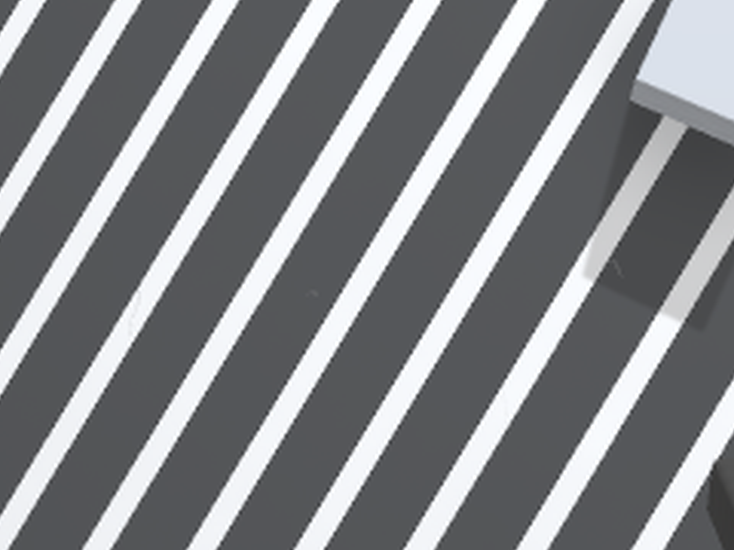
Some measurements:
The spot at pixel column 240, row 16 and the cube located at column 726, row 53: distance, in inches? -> Approx. 6.5 inches
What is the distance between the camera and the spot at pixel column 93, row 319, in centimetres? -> Approx. 41.1 centimetres
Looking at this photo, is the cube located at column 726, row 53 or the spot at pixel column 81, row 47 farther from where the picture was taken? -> The spot at pixel column 81, row 47
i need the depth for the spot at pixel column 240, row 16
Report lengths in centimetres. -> Approx. 40.3 centimetres
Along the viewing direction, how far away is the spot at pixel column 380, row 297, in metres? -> Approx. 0.393 metres
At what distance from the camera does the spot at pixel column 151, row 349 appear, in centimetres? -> Approx. 40.7 centimetres
